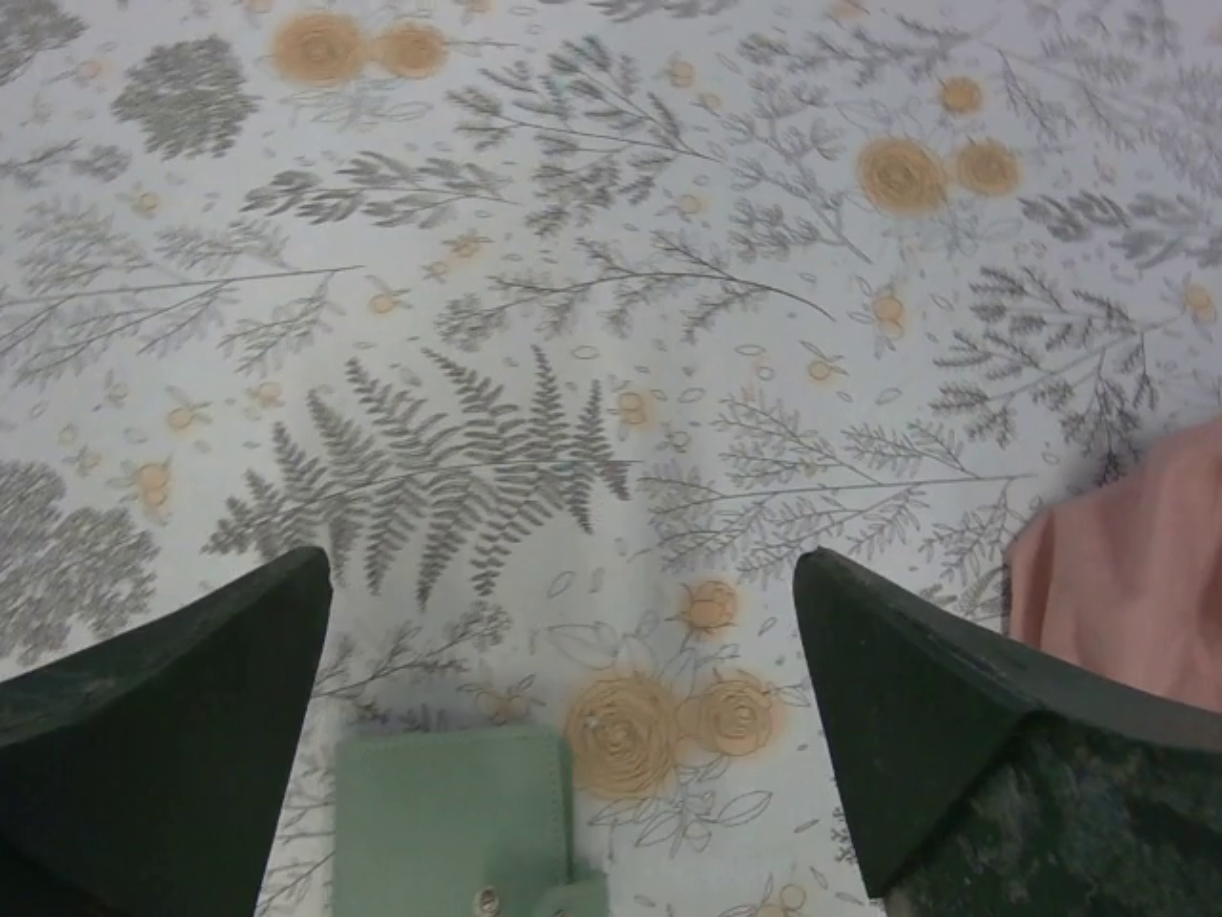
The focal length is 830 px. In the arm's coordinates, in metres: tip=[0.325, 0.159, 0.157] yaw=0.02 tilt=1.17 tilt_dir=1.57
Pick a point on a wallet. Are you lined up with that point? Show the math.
Wallet: pixel (455, 826)
Spot straight below the gripper: (548, 643)
Error right in the picture ~ -0.030 m
Error up in the picture ~ -0.059 m
Picture right, in the arm's axes = (cos(yaw), sin(yaw)) = (cos(0.02), sin(0.02)) = (1.000, 0.020)
Picture up, in the arm's axes = (-sin(yaw), cos(yaw)) = (-0.020, 1.000)
Move = error right * picture right + error up * picture up = -0.030 * (1.000, 0.020) + (-0.059) * (-0.020, 1.000) = (-0.029, -0.060) m
Goal = tip + move = (0.325, 0.159) + (-0.029, -0.060) = (0.296, 0.099) m
Distance to move = sqrt((-0.029)**2 + (-0.060)**2) = 0.067 m
Lined up (within 0.02 m)? 0.067 >= 0.02, so no
